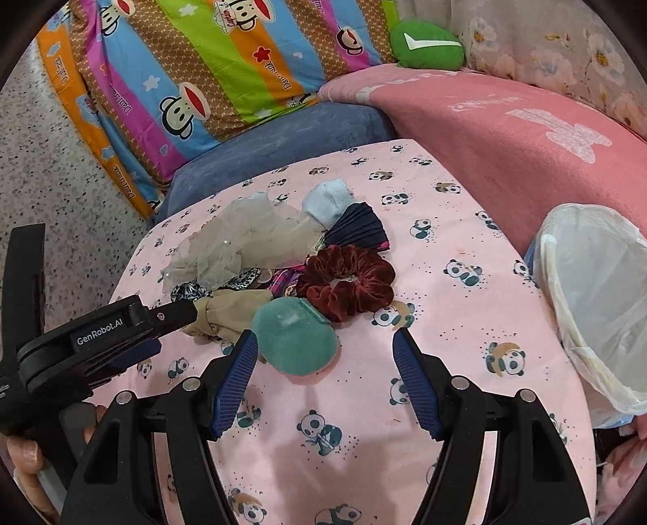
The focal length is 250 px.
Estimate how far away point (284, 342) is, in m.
0.18
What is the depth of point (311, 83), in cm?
83.7
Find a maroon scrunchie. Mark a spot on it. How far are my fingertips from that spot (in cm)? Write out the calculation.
Where the fingertips would meet: pixel (327, 340), depth ≈ 12.9 cm
Maroon scrunchie: pixel (371, 292), depth ≈ 19.9 cm
Forward = object depth - fingertip depth = 19.9 - 12.9 = 7.0 cm
Right of the fingertips ≈ 3.6 cm
Down from the fingertips ≈ -2.0 cm
Total distance = sqrt(forward^2 + right^2 + down^2) = sqrt(7.0^2 + 3.6^2 + (-2.0)^2) = 8.1 cm
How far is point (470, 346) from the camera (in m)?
0.16
